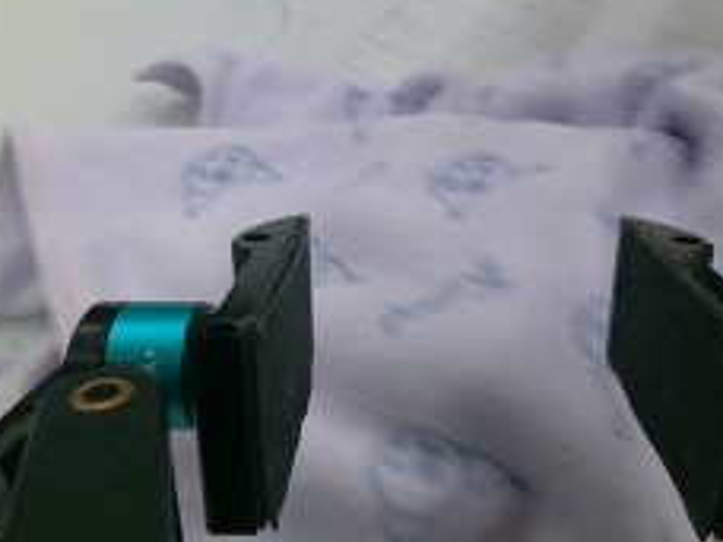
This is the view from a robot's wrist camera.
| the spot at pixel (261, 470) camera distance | 75 millimetres. |
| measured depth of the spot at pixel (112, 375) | 72 millimetres. |
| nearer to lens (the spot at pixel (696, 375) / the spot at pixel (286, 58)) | The spot at pixel (696, 375). |
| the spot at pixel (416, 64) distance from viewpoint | 289 millimetres. |
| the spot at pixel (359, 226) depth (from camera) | 179 millimetres. |
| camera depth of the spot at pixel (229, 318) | 75 millimetres. |
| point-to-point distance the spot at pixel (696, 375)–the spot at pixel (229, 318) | 53 millimetres. |
